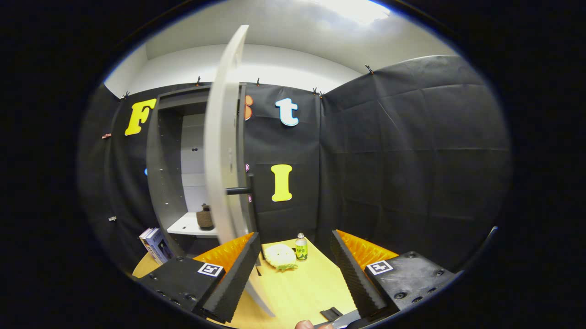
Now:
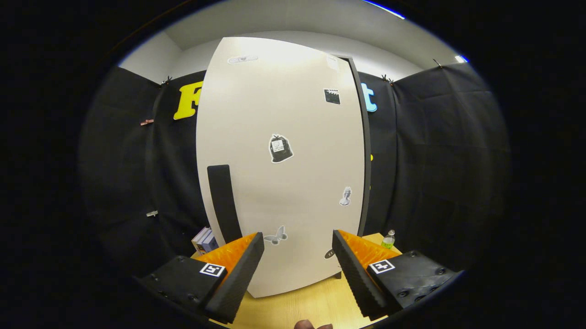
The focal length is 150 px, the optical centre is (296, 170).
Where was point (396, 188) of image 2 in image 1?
[319, 195]
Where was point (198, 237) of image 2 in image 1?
[145, 234]
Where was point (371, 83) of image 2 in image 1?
[298, 97]
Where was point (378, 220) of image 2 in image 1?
[309, 226]
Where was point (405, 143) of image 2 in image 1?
[326, 153]
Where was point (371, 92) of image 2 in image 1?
[294, 106]
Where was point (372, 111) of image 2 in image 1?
[291, 125]
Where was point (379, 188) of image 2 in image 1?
[301, 195]
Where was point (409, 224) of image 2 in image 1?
[338, 228]
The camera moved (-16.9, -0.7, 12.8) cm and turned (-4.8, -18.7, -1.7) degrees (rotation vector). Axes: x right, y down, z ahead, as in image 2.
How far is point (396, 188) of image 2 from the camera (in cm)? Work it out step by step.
In image 1: (319, 195)
Lens distortion: too large to triangulate
Estimated depth: about 82.7 cm
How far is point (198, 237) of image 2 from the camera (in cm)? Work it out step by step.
In image 1: (145, 234)
Lens distortion: too large to triangulate
Estimated depth: about 38.2 cm
